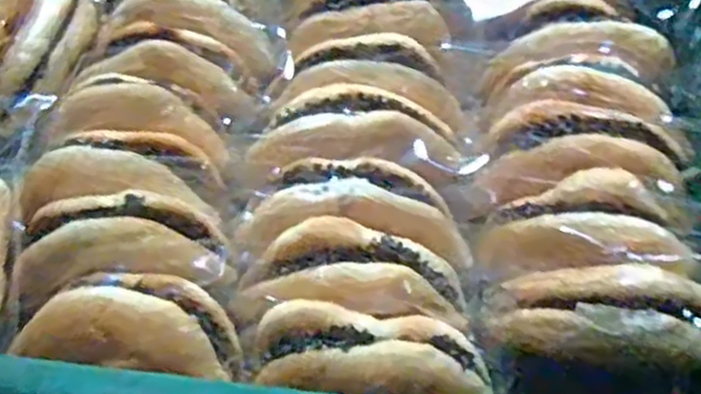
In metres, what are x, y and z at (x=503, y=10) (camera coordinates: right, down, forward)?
(0.119, -0.147, 0.596)

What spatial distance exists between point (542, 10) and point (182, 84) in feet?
0.927

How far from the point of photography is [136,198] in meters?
0.480

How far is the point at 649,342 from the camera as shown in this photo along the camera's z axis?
0.474 m

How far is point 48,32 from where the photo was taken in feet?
1.796

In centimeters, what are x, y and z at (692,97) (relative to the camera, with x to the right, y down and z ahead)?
(24.5, -7.4, 56.8)

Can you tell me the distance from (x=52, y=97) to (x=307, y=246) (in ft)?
0.729

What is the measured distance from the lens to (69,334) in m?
0.447

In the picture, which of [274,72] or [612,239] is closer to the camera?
[612,239]

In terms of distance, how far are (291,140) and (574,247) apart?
194mm

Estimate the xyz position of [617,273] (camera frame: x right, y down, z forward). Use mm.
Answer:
(154, 42, 469)

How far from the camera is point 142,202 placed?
0.476 m

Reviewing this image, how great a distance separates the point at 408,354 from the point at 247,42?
26.7cm

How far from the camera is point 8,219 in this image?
47.9 cm

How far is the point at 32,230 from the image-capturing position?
0.485 metres

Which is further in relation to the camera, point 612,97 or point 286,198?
point 612,97

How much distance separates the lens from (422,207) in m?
0.519

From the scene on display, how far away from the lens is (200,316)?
46.0 cm

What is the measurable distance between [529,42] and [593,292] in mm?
199

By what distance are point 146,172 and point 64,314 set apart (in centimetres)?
10.9

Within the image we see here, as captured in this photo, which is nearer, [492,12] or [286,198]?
[286,198]
